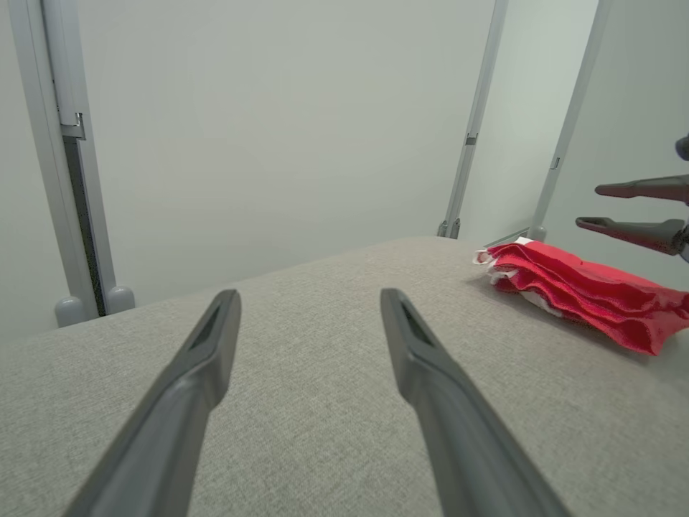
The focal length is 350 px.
> The point at (88, 263) vs the point at (516, 183), which is nearer the lens?
the point at (88, 263)
> Where along the depth axis is the point at (370, 334), counting from the camera?
26.8 centimetres
> What's the difference between how far the point at (547, 98) is and how far the point at (270, 231) is from the camera?
61.6 centimetres
> Estimate how far from the lens the point at (575, 292) is.
30.3 centimetres
